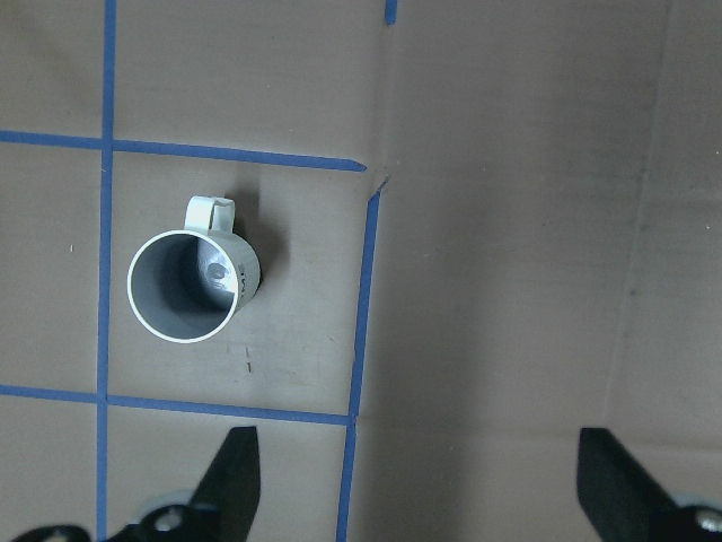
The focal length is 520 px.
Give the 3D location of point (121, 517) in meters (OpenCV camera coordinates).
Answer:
(-0.241, 0.243, 0.519)

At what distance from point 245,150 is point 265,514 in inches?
13.82

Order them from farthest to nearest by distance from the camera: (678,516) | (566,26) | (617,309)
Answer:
(617,309), (566,26), (678,516)

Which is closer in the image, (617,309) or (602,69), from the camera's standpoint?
(602,69)

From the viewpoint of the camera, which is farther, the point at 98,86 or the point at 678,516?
the point at 98,86

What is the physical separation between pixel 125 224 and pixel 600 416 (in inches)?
18.90

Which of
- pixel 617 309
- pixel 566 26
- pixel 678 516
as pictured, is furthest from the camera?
pixel 617 309

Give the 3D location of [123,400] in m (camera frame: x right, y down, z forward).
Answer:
(-0.231, 0.122, 0.502)

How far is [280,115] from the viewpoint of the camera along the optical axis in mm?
463

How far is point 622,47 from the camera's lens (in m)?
0.452

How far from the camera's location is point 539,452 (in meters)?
0.505

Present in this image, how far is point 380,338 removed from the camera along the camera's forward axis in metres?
0.491

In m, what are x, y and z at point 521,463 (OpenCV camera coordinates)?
(0.153, 0.184, 0.506)

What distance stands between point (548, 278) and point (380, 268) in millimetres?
155

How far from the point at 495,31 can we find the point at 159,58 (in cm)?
29.3

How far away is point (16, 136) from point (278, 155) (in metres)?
0.236

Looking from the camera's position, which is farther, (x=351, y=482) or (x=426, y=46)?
(x=351, y=482)

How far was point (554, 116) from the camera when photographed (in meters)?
0.461

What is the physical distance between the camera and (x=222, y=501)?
11.3 centimetres

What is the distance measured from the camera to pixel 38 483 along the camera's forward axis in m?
0.514

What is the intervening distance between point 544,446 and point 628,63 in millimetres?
357

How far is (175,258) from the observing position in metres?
0.456

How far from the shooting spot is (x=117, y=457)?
1.674 ft
